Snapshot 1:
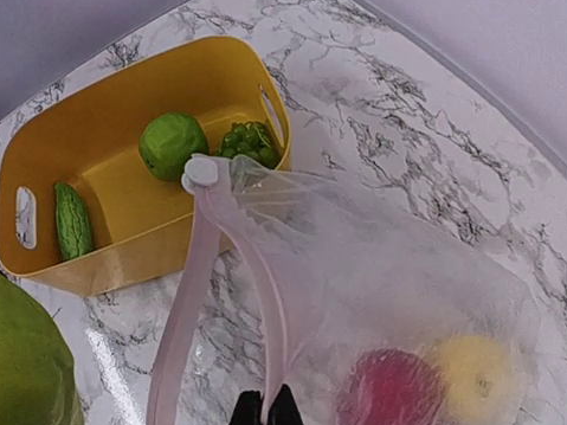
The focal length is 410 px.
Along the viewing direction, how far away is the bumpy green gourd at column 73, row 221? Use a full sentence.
The picture puts the bumpy green gourd at column 73, row 221 at a depth of 420 mm.
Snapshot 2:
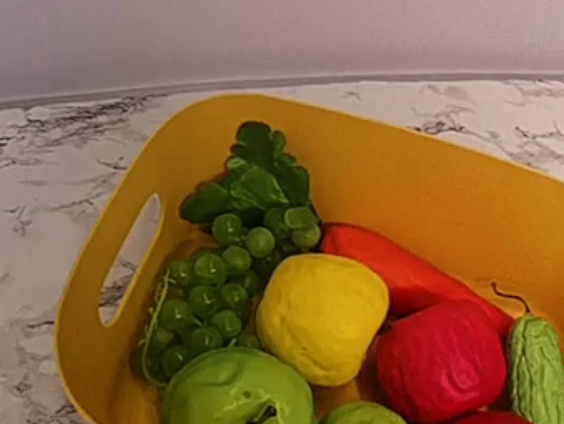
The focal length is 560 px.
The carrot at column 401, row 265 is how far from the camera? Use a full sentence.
The distance between the lens and the carrot at column 401, row 265 is 350 mm.
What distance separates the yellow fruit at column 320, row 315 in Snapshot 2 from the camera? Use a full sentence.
The picture puts the yellow fruit at column 320, row 315 in Snapshot 2 at a depth of 288 mm.
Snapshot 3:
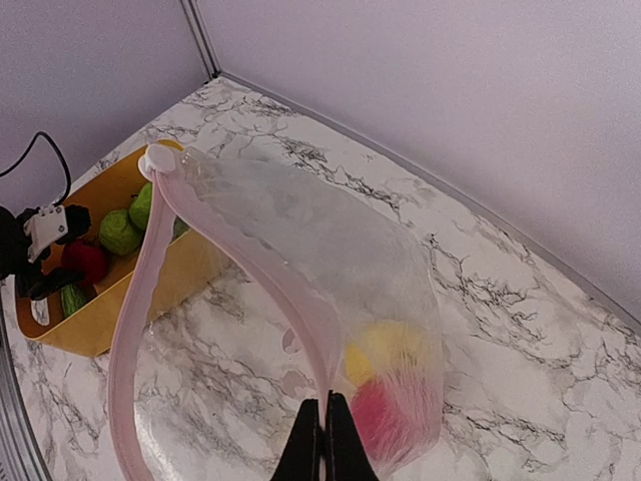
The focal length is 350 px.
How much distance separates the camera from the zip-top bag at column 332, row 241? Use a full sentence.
In this image, the depth of the zip-top bag at column 332, row 241 is roughly 415 mm.
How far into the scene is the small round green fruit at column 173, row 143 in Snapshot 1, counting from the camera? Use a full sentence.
The depth of the small round green fruit at column 173, row 143 in Snapshot 1 is 408 mm.
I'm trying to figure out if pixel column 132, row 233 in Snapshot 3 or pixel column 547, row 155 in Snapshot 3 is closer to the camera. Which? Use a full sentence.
Looking at pixel column 132, row 233 in Snapshot 3 and pixel column 547, row 155 in Snapshot 3, what sits nearer the lens is pixel column 547, row 155 in Snapshot 3.
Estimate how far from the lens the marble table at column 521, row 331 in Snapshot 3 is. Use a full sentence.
The range from the camera to the marble table at column 521, row 331 in Snapshot 3 is 343 mm.
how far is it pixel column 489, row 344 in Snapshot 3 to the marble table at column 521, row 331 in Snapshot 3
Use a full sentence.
Pixel column 489, row 344 in Snapshot 3 and the marble table at column 521, row 331 in Snapshot 3 sit about 45 mm from each other.
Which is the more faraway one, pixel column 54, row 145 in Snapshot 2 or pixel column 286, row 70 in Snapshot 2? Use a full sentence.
Between pixel column 54, row 145 in Snapshot 2 and pixel column 286, row 70 in Snapshot 2, the more distant from the lens is pixel column 286, row 70 in Snapshot 2.
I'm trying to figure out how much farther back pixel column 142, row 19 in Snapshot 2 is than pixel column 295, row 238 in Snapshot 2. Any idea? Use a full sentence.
Subtracting the depth of pixel column 295, row 238 in Snapshot 2 from that of pixel column 142, row 19 in Snapshot 2 gives 106 mm.
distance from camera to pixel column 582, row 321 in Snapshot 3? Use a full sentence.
The camera depth at pixel column 582, row 321 in Snapshot 3 is 329 mm.
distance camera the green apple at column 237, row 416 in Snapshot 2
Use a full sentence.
The distance between the lens and the green apple at column 237, row 416 in Snapshot 2 is 244 mm.
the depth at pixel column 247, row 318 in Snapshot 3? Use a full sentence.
The depth of pixel column 247, row 318 in Snapshot 3 is 409 mm.
